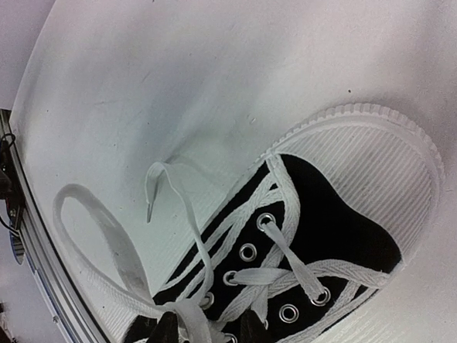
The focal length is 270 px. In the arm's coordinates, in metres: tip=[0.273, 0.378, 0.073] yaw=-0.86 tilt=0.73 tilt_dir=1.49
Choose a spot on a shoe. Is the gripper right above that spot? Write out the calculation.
Shoe: at (329, 213)
Going straight down, the gripper lands at: (232, 308)
Error right in the picture ≈ 0.036 m
Error up in the picture ≈ 0.040 m
Picture right, in the arm's axes = (cos(yaw), sin(yaw)) = (cos(-0.86), sin(-0.86)) = (0.652, -0.758)
Picture up, in the arm's axes = (-sin(yaw), cos(yaw)) = (0.758, 0.652)
Move = error right · picture right + error up · picture up = 0.036 · (0.652, -0.758) + 0.040 · (0.758, 0.652) = (0.054, -0.001) m
New position = tip + move = (0.273, 0.378) + (0.054, -0.001) = (0.327, 0.377) m
Distance to move = √(0.054² + (-0.001)²) = 0.054 m
Lined up (within 0.02 m)? 0.054 ≥ 0.02, so no
